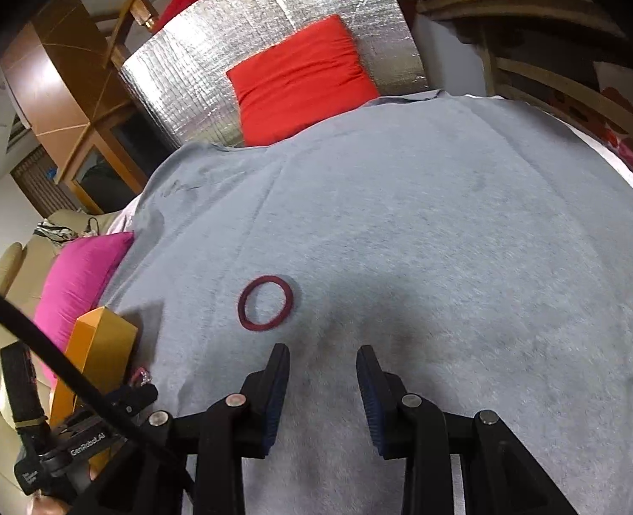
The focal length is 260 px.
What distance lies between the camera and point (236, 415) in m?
0.065

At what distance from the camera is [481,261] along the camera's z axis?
0.157 meters

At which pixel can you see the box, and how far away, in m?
[99,344], 0.229 m

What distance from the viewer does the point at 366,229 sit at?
0.734ft

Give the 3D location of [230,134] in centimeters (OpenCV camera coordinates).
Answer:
(-33.5, -48.7, 90.8)

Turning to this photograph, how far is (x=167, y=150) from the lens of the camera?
929 millimetres

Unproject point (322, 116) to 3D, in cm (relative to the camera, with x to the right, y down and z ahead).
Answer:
(1.4, -35.9, 59.6)

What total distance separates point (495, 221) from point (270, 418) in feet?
0.669

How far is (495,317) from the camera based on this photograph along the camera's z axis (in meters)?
0.129

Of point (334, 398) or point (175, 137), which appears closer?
point (334, 398)

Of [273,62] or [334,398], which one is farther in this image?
[273,62]

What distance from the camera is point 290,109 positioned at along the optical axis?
621 millimetres

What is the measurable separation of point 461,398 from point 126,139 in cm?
118.1

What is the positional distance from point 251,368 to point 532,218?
252 millimetres

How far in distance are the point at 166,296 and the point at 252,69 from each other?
2.425ft

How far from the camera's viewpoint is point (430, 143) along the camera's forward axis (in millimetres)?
282

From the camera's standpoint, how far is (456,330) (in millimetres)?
136

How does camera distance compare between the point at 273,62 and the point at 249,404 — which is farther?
the point at 273,62
